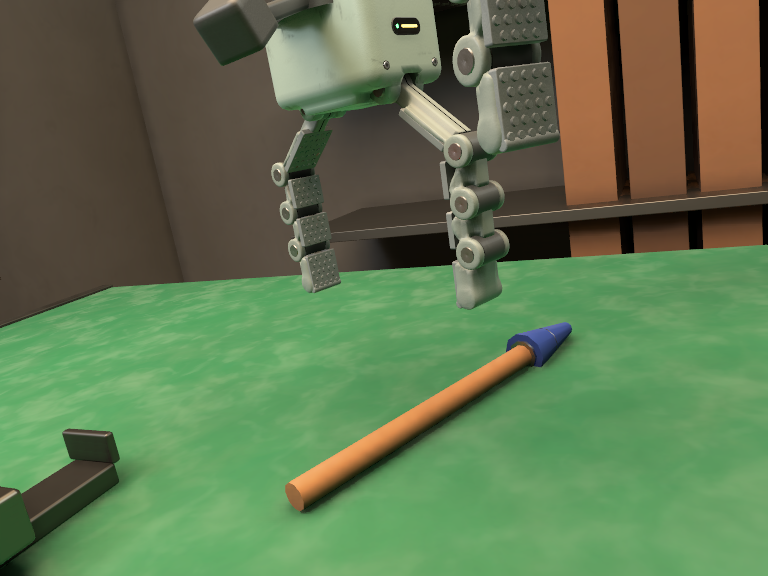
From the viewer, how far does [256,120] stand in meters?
2.034

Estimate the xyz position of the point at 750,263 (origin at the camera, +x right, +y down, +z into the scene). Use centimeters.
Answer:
(35.8, -2.4, 61.0)

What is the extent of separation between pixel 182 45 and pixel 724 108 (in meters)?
1.647

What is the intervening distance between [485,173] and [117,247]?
2.025 meters

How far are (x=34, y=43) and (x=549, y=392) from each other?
6.549 ft

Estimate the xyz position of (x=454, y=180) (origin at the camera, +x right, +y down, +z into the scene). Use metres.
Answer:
(0.033, -0.050, 0.288)

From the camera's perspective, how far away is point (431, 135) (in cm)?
28.9

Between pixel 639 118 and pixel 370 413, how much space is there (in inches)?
41.88

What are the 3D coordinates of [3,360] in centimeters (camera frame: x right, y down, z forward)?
(-43.7, 8.3, 71.6)

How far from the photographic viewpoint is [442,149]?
28.7 centimetres

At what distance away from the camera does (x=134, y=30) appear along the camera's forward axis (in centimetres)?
212.3

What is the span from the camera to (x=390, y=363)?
506mm

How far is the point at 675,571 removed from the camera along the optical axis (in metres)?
0.241

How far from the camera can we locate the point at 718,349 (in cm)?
43.0

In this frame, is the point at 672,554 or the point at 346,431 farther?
the point at 346,431

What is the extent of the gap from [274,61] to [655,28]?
110.1 cm

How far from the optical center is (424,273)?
79.5 cm

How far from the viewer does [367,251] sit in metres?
2.009

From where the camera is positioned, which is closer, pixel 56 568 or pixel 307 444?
pixel 56 568

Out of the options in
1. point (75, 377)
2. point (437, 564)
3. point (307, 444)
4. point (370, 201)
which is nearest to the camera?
point (437, 564)

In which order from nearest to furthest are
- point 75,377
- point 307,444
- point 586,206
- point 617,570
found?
point 617,570
point 307,444
point 75,377
point 586,206

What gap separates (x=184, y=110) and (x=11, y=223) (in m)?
0.679
